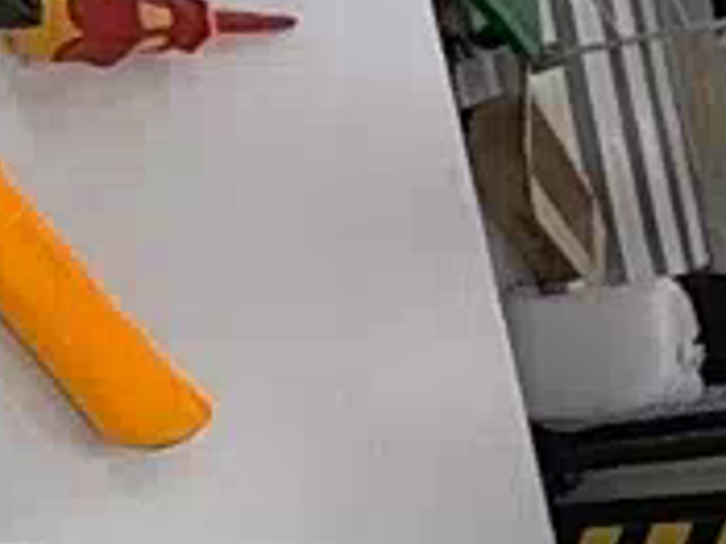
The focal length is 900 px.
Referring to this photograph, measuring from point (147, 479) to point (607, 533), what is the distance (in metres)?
2.354

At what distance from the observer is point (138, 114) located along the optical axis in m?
0.362

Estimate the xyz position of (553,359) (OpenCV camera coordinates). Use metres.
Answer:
(0.518, 0.237, 2.440)

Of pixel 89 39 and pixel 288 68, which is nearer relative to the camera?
pixel 89 39

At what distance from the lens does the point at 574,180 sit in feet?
9.934

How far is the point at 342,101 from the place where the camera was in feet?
1.669

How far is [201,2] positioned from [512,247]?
251.2 cm

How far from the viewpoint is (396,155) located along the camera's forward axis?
21.86 inches

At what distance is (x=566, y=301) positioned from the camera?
2524 millimetres

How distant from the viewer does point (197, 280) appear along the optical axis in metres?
0.373

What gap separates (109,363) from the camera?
0.294 meters

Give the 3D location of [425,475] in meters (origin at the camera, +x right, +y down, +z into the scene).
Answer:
(0.035, 0.116, 0.512)

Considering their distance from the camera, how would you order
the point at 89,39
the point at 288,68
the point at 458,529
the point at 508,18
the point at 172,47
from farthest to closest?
1. the point at 508,18
2. the point at 458,529
3. the point at 288,68
4. the point at 172,47
5. the point at 89,39

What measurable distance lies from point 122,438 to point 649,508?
1483 millimetres

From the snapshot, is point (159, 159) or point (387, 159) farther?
point (387, 159)

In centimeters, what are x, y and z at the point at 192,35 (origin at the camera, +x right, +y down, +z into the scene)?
(-6.9, -9.6, 36.5)

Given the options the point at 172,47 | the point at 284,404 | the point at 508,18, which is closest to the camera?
the point at 172,47

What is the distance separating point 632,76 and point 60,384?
5.359 m

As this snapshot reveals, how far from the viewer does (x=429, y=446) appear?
52.1 cm

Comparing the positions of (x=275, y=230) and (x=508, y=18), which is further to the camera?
(x=508, y=18)

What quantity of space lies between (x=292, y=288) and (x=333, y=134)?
106 mm

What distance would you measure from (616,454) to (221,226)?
221.9 centimetres

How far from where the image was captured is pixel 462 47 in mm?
2876
